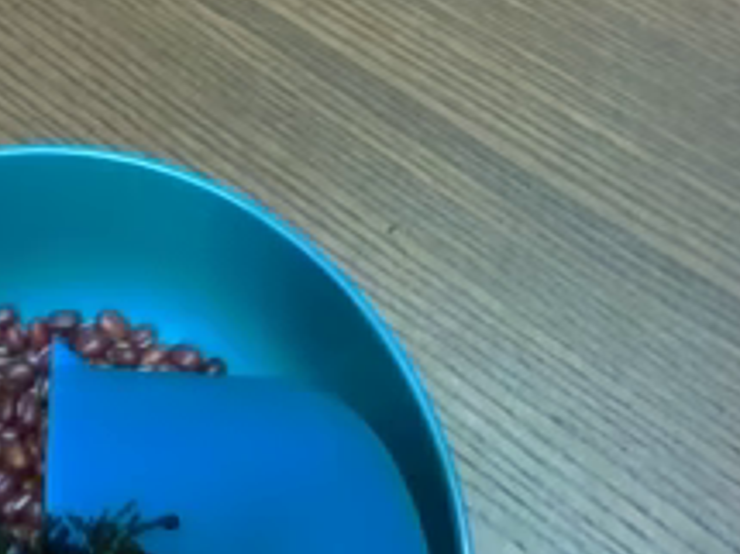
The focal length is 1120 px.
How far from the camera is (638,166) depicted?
13.80 inches

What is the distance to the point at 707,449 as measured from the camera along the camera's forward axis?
0.329m

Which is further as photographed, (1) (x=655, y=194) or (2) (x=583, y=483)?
(1) (x=655, y=194)

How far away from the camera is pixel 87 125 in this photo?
338 mm

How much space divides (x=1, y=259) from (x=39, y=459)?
0.158 ft

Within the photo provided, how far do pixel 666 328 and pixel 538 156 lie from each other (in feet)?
0.193

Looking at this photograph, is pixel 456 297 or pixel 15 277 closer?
pixel 15 277

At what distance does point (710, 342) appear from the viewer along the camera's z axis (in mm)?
338

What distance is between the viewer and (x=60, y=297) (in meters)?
0.273

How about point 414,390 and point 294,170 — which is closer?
point 414,390

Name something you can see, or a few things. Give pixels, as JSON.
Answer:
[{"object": "scoop", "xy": [246, 531]}]

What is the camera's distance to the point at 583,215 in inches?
13.58

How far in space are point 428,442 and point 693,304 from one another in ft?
0.484

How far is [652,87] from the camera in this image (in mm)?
359

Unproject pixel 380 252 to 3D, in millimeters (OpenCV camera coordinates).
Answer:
(1, -7, 336)

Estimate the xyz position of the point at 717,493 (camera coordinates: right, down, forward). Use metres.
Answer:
(0.086, 0.055, 0.326)

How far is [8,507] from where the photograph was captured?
9.71 inches

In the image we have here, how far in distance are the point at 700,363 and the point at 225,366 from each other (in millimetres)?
135
